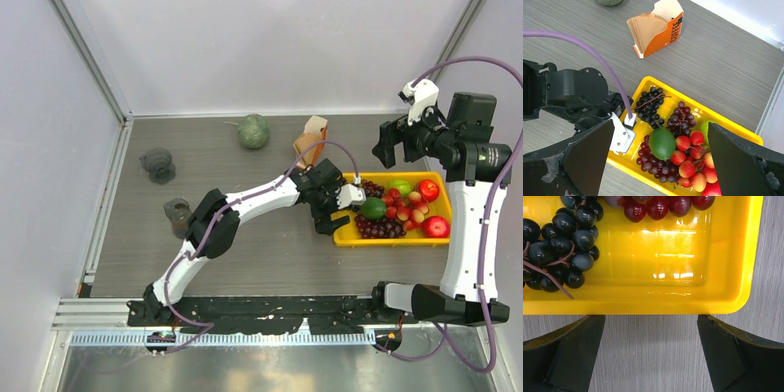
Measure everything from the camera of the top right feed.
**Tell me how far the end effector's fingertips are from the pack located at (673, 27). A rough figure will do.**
Approx. 39 cm.

